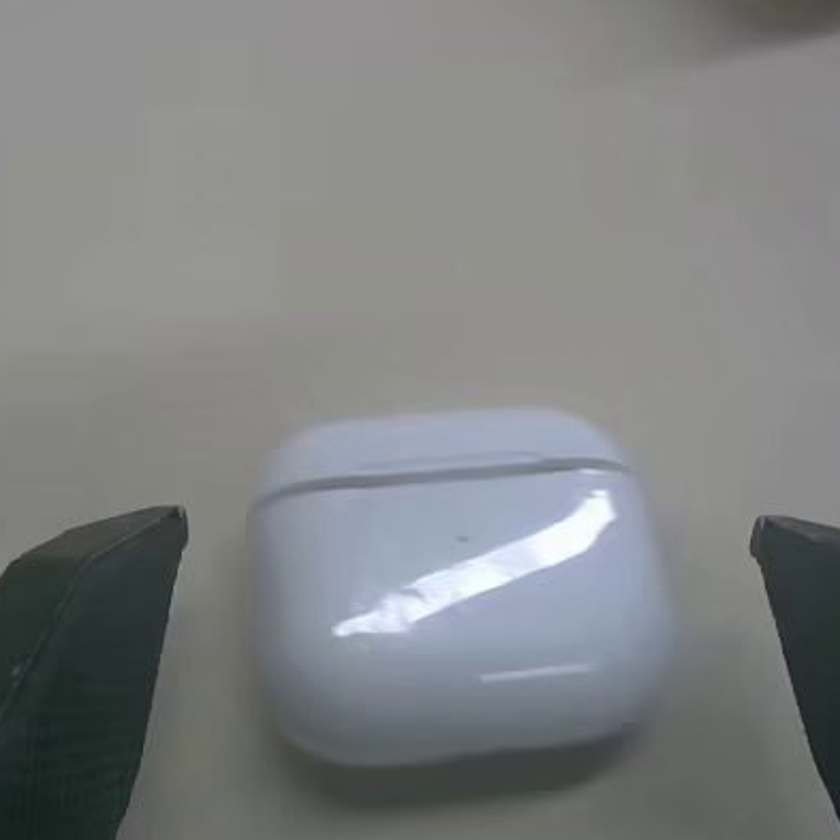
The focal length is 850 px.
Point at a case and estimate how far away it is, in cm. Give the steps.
Pixel: (460, 578)
Opposite edges: (257, 601), (660, 572)
Span in the image = √((660 − 257)² + (601 − 572)²) = 404 px
Real span ≈ 4.4 cm
Depth = focal length × real span / span in the image = 850 × 4.4 / 404 = 9.3 cm
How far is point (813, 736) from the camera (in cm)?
8.5
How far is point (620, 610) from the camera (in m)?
0.090
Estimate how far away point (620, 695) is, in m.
0.088
